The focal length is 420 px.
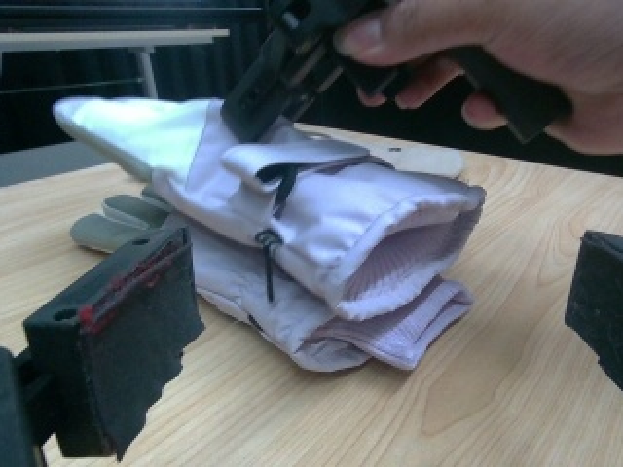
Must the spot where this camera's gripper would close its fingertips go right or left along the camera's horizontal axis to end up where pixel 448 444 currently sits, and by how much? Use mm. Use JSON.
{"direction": "right", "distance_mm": 31}

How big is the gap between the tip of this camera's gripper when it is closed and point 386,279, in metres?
0.063

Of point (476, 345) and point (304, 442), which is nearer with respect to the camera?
point (304, 442)

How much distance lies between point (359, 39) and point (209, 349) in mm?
151

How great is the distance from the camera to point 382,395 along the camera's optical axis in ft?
0.561

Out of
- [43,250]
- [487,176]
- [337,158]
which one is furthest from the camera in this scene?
[487,176]

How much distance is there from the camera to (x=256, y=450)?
153 millimetres

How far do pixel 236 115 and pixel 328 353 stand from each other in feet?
0.396

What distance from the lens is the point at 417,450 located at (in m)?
0.148

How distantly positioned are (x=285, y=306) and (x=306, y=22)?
11.4cm

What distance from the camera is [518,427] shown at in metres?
0.152

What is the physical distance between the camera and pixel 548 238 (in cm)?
28.5

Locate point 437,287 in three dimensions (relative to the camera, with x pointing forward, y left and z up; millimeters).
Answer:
(198, -60, -25)

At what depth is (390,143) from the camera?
546 millimetres

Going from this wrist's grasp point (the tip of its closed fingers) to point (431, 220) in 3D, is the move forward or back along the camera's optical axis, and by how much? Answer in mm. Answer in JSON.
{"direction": "forward", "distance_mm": 53}

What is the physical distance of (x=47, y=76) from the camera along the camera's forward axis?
137.6cm

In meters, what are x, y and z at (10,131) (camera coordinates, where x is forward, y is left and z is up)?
(1.389, 0.939, 0.321)

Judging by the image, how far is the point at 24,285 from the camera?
0.269 m

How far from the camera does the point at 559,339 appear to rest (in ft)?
0.631

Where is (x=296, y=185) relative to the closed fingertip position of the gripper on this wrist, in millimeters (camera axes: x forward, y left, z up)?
(58, 24, 27)

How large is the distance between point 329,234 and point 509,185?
11.34 inches

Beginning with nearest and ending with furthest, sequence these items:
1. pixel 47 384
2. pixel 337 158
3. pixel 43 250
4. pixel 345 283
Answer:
pixel 47 384
pixel 345 283
pixel 337 158
pixel 43 250

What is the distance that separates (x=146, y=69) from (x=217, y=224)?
55.39 inches

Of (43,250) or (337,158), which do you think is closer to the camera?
(337,158)

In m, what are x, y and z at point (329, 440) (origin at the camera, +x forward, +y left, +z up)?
(0.154, -0.007, -0.076)

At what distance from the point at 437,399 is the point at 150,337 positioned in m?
0.127

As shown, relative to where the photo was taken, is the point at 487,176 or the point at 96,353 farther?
the point at 487,176
